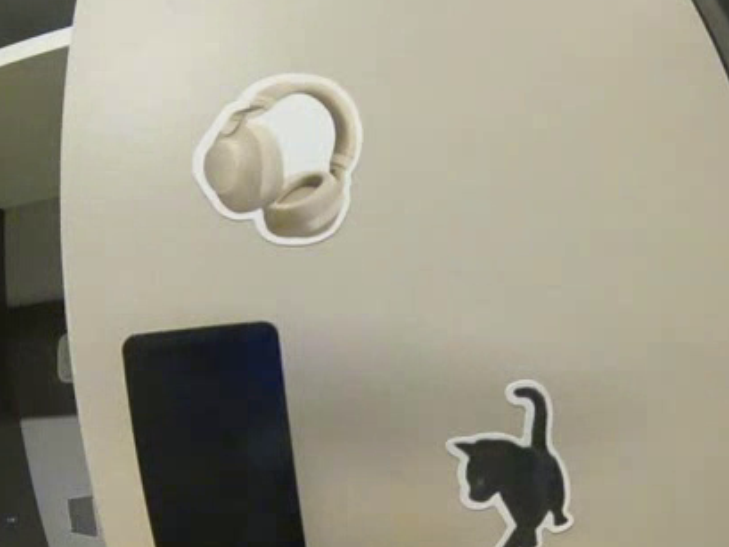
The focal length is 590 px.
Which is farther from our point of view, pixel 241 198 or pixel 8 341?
pixel 8 341

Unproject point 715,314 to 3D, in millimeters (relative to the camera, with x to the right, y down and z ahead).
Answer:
(128, 11, 178)

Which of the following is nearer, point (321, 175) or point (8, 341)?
point (321, 175)

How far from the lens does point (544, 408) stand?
0.543ft

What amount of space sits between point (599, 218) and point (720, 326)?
0.218 feet

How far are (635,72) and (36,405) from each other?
54.5cm

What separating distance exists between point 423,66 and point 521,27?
1.80 inches

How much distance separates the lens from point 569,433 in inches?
6.51

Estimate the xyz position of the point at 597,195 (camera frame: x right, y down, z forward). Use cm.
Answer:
(7.7, -3.2, 17.8)

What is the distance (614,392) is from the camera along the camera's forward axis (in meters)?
0.169

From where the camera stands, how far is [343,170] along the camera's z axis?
0.167 meters

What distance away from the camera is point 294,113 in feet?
0.549

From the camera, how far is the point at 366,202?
16.7 centimetres

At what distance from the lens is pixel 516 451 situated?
16.2cm

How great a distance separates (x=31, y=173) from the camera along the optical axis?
0.414 m

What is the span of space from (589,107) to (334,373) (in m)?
0.135

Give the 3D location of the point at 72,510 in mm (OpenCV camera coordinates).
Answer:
(-285, 249, 449)

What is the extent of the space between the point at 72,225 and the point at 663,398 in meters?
0.201

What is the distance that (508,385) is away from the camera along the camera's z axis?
0.165 meters

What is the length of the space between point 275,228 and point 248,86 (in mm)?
54
